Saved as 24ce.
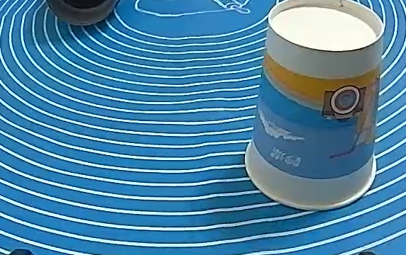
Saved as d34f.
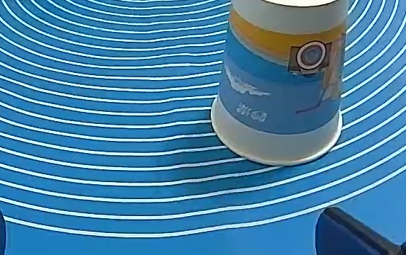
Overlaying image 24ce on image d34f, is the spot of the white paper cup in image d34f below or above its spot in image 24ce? above
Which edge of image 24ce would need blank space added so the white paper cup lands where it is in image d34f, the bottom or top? bottom
